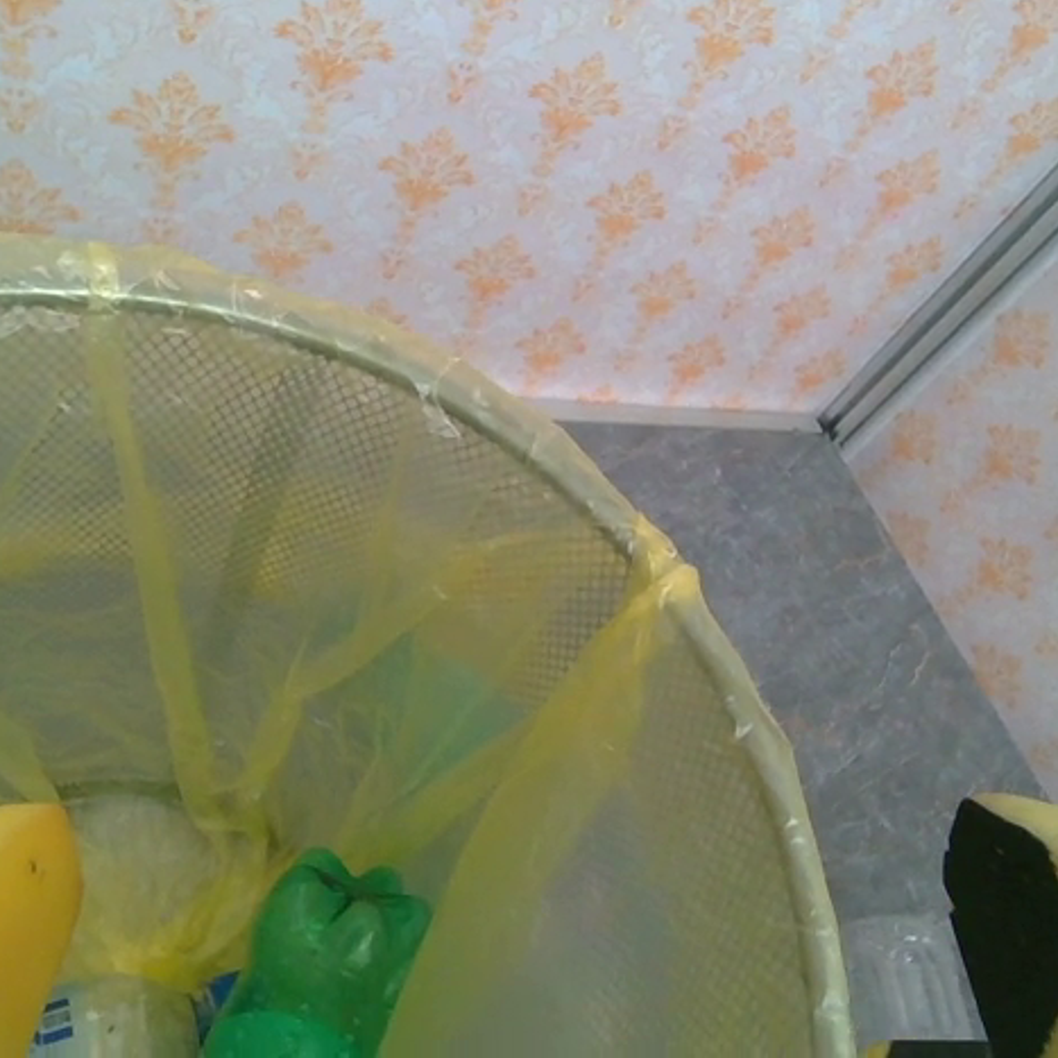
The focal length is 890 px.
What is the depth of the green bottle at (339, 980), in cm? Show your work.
True span: about 5.4 cm
Endpoints: (251, 945), (396, 1004)
Apparent span = sqrt((396 - 251)^2 + (1004 - 945)^2) = 157 px
Depth = focal length * true span / apparent span = 890 * 5.4 / 157 = 30.6 cm
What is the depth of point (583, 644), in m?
0.23
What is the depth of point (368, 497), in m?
0.25
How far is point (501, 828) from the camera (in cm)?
26.7
